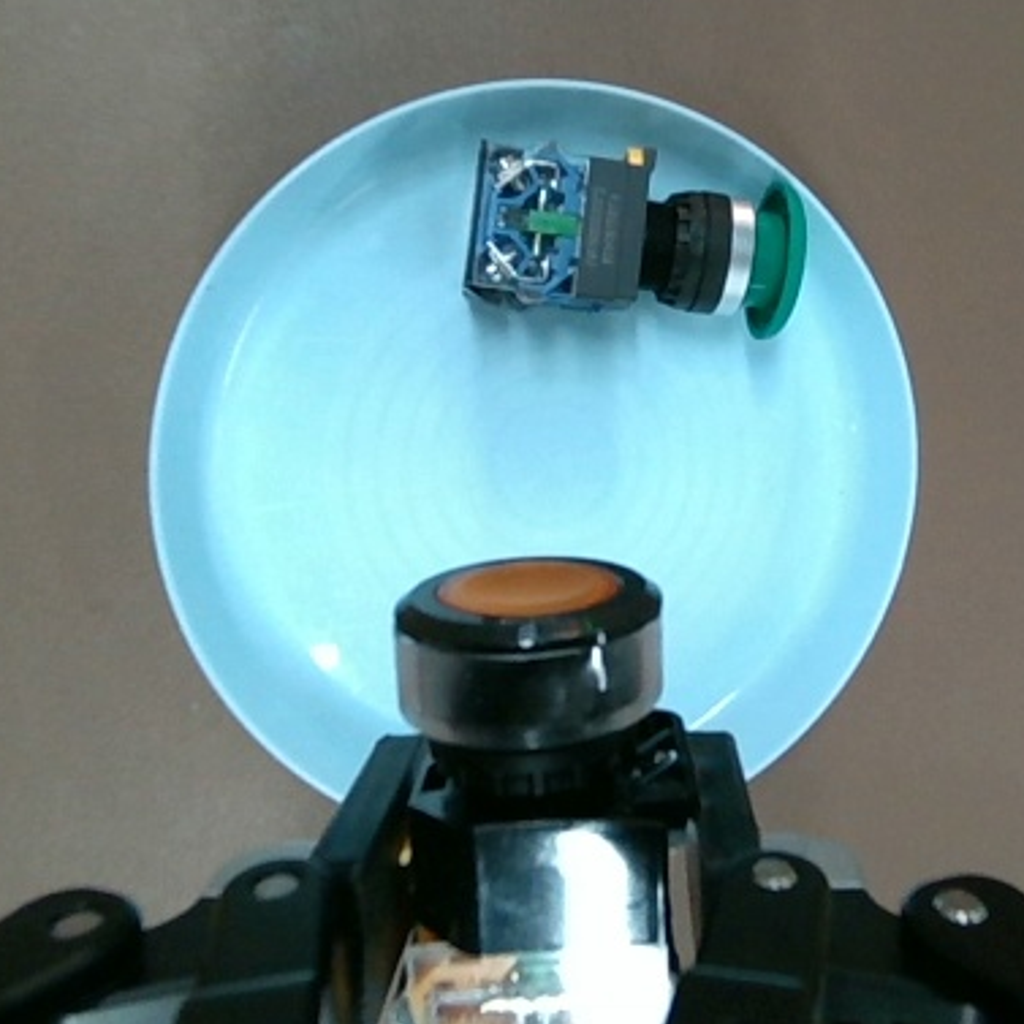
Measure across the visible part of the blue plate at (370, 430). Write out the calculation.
True span ≈ 18.1 cm
Edge pixels: (152, 455), (911, 411)
Span in the image = sqrt((911 - 152)^2 + (455 - 411)^2) = 760 px
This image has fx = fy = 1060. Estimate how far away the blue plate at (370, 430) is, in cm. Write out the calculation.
Depth = focal length * true span / span in the image = 1060 * 18.1 / 760 = 25.2 cm
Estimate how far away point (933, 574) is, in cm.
28.9
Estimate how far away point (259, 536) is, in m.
0.249
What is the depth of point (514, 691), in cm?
13.0
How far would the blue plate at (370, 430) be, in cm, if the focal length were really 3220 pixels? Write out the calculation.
Depth = focal length * true span / span in the image = 3220 * 18.1 / 760 = 76.7 cm
